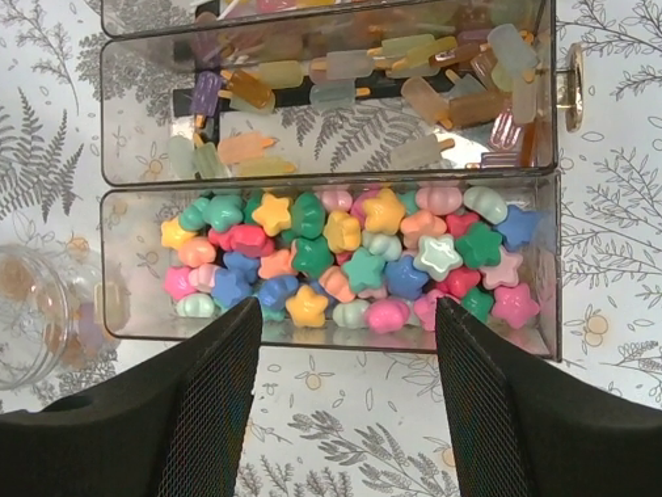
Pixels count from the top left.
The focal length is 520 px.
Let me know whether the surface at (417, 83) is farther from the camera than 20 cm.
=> yes
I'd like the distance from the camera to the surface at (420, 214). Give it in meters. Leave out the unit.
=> 0.262
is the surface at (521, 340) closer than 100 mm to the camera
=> no
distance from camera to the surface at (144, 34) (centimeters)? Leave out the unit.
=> 26.6
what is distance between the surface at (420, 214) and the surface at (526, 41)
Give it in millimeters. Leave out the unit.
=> 100
